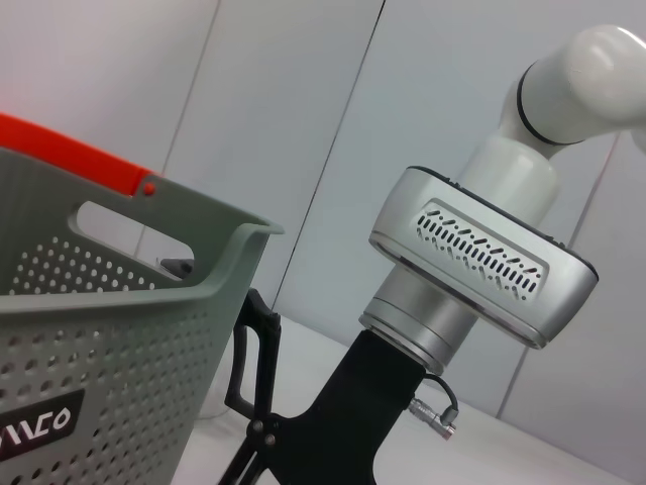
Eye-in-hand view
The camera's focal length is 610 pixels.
Depth estimate for point (265,22), please. Measure in centimeters. Use a full sentence. Answer: Point (265,22) is at a depth of 73.1 cm.
What's the distance from my viewpoint to point (332,101) (centimeters)? Use a full sentence. Answer: Point (332,101) sits 95.6 cm from the camera.
ok so the bin wall at pixel (102,304) and point (618,405), which one is further away from the camera in this shot
Use a full sentence. Answer: Of the two, the bin wall at pixel (102,304) and point (618,405), the farther is point (618,405).
